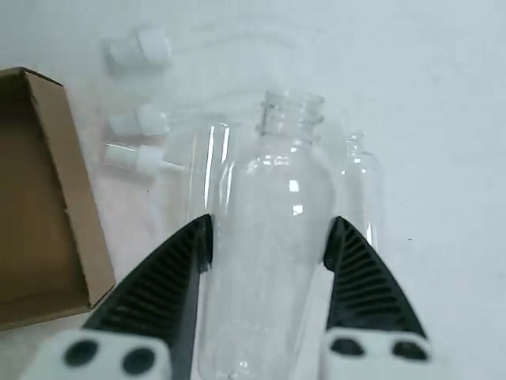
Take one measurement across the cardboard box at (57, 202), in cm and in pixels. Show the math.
Actual size ≈ 15.2 cm
Edge pixels: (57, 83), (57, 317)
Size in the image = 317 − 83 = 234 px
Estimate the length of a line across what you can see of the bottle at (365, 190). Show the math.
Actual size ≈ 3.0 cm
Edge pixels: (343, 191), (381, 190)
Size in the image = √((381 − 343)² + (191 − 190)²) = 38 px
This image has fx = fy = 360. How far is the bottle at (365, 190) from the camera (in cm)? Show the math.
Distance = focal length × actual size ÷ size in the image = 360 × 3.0 ÷ 38 = 28.4 cm
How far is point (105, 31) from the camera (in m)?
0.253
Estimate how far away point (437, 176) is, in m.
0.278
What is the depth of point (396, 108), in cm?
27.0
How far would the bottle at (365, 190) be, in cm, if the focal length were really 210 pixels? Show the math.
Distance = focal length × actual size ÷ size in the image = 210 × 3.0 ÷ 38 = 16.6 cm
